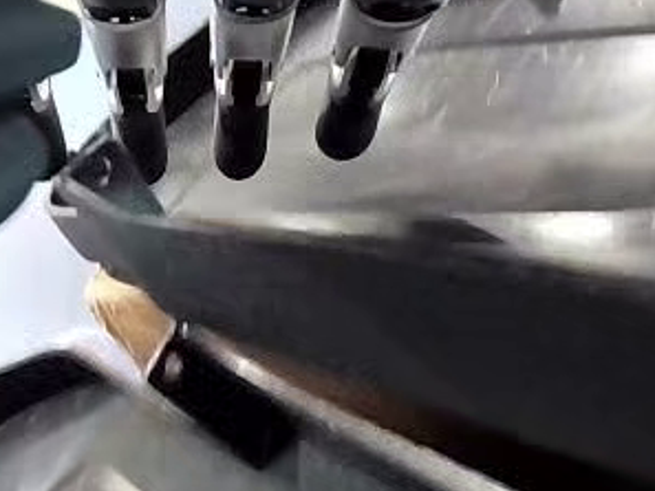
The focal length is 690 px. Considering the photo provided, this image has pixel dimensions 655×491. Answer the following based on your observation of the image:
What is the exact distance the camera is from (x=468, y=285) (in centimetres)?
8.6

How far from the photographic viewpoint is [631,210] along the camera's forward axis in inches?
6.21

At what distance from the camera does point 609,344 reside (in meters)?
0.081

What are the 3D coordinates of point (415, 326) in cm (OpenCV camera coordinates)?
(1.2, 1.1, 10.0)

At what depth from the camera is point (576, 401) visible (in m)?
0.092

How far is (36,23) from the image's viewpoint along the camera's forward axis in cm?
5.7

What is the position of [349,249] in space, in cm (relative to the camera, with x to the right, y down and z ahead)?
(0.3, 0.1, 9.4)

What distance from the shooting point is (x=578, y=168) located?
17.2 centimetres

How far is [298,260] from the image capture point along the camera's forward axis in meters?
0.103

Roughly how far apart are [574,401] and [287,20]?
0.286 feet

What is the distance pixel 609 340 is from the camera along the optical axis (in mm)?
81

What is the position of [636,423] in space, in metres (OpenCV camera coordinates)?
(0.036, 0.021, 0.089)

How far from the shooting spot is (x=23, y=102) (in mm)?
60
